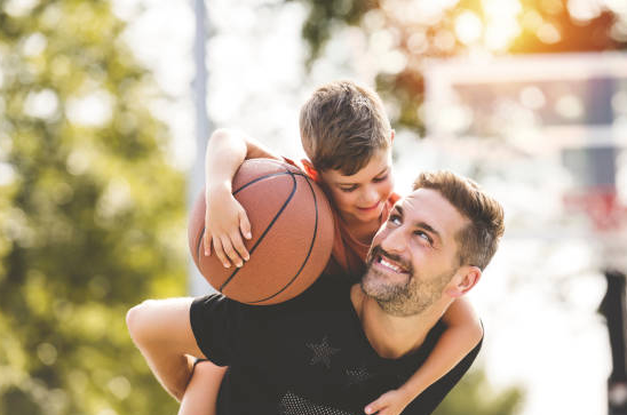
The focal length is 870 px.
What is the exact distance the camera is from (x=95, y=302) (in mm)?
16233

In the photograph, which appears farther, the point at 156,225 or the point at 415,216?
the point at 156,225

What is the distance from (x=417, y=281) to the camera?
2.88 metres

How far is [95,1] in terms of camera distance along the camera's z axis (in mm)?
14891

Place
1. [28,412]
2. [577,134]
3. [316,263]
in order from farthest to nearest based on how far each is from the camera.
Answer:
[28,412]
[577,134]
[316,263]

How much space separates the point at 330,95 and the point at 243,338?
0.88 metres

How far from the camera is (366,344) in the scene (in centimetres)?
297

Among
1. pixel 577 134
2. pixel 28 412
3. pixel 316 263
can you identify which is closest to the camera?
pixel 316 263

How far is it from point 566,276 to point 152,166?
7993 mm

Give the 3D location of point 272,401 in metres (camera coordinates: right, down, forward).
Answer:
(-0.14, 0.68, 3.04)

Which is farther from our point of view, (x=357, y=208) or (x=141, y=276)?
(x=141, y=276)

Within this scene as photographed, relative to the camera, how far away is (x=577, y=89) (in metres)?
9.28

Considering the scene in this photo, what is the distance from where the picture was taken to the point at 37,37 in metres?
15.2

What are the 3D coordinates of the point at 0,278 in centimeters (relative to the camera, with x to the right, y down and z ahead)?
(-541, 123, 1503)

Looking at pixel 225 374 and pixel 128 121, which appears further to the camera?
pixel 128 121

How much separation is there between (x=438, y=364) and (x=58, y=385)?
1410 centimetres

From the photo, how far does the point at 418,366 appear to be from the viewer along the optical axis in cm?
304

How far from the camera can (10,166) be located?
15.0 m

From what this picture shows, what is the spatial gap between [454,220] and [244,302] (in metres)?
0.76

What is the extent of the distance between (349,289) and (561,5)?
9.61 metres

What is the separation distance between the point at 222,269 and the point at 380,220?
2.10 feet

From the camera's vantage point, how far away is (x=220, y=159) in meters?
2.84

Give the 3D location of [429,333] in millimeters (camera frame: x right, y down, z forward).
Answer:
(419, 454, 3121)
